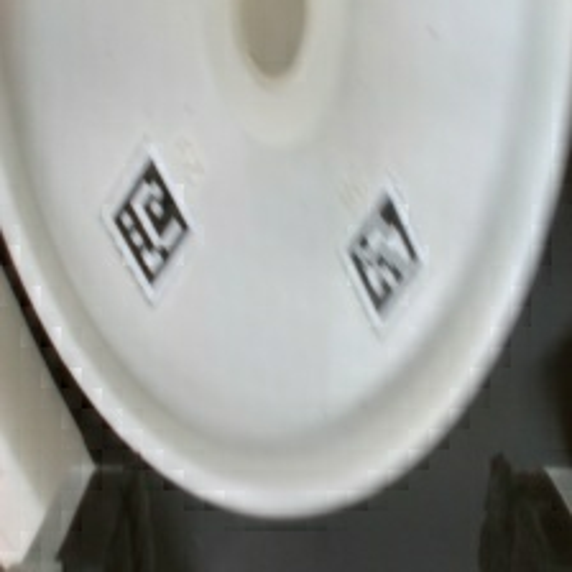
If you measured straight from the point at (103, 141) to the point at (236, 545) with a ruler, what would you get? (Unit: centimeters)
about 10.7 centimeters
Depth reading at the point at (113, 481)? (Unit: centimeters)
about 7.5 centimeters
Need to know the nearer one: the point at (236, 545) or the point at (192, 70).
the point at (192, 70)
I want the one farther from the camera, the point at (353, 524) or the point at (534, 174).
the point at (353, 524)
